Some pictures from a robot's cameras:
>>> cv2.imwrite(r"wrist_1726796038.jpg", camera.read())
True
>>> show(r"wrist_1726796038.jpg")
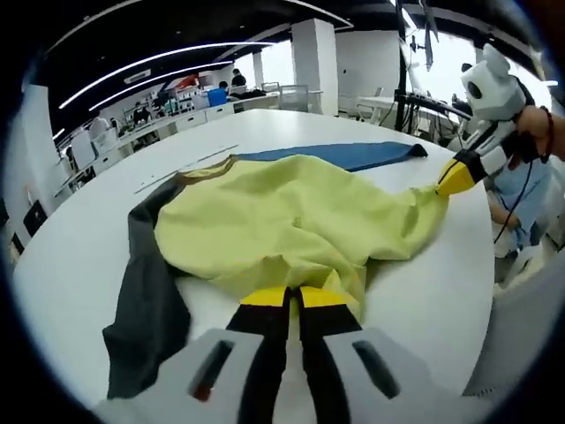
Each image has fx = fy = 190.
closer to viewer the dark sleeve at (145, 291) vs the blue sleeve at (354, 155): the dark sleeve
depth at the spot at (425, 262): 149 mm
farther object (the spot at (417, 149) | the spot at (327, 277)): the spot at (417, 149)
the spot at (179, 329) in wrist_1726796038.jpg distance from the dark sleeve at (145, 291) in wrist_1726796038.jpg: 50 mm
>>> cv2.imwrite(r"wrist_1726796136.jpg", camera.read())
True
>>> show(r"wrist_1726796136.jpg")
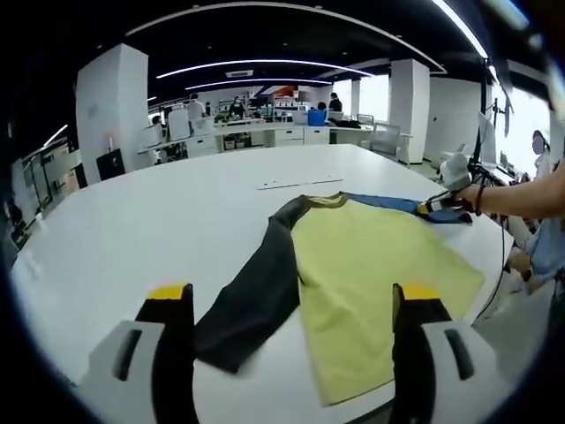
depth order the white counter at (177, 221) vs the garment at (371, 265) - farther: the white counter
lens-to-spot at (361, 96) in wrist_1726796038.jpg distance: 3799 mm
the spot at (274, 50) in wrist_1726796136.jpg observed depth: 3457 mm
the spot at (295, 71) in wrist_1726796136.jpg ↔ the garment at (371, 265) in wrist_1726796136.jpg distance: 6907 mm
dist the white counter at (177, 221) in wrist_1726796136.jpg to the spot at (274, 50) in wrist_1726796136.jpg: 5046 mm
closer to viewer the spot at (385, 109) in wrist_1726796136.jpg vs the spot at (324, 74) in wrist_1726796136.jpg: the spot at (385, 109) in wrist_1726796136.jpg
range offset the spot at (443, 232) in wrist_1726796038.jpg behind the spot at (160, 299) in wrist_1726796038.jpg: 52 mm
